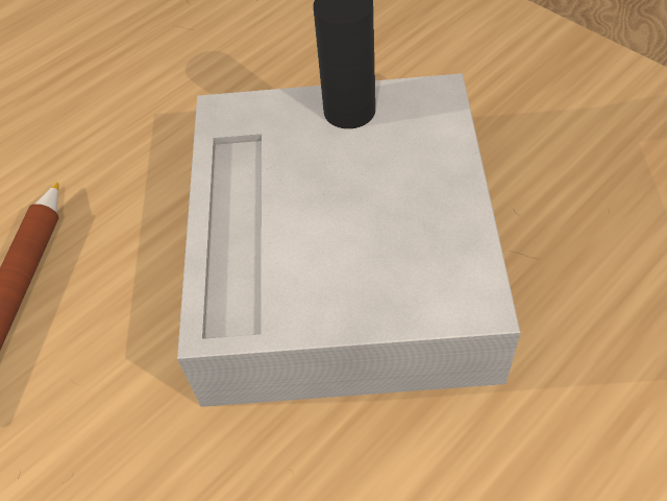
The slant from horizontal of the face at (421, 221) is 0 degrees.
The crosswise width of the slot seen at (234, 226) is 2.2 cm.
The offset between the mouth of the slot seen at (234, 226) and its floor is 0.4 cm.
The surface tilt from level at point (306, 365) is 90 degrees.
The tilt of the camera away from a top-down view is 36 degrees.
